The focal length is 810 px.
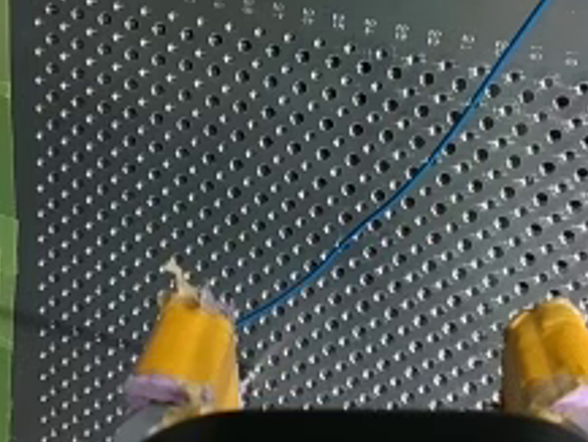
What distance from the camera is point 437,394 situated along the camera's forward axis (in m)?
0.550

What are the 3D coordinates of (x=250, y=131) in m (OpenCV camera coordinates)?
(-0.028, -0.059, 0.536)

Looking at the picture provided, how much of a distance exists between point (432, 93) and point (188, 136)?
0.559 ft

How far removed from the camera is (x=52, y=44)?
22.41 inches

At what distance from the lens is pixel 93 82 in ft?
1.860

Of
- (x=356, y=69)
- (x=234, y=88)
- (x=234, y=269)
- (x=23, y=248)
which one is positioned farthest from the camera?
(x=23, y=248)

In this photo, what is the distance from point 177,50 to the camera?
1.760ft

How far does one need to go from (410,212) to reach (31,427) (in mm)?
385

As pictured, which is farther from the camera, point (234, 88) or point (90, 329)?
point (90, 329)

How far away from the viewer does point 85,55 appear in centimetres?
56.2

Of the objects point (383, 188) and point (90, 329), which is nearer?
point (383, 188)

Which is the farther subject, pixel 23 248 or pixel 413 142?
pixel 23 248

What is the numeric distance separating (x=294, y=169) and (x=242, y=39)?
0.089 meters

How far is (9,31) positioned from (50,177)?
0.344 feet

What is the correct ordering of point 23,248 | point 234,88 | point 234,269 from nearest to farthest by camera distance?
point 234,88, point 234,269, point 23,248

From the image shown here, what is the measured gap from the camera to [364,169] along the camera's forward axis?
516mm

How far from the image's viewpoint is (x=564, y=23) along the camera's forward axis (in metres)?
0.443

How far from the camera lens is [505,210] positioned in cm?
49.1

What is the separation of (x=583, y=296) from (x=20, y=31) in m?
0.414

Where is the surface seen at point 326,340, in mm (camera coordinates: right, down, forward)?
(23, 83, 568)

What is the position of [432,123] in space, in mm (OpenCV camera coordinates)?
(84, -59, 490)

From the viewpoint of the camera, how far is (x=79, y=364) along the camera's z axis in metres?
0.657

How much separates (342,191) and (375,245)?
4.2 cm
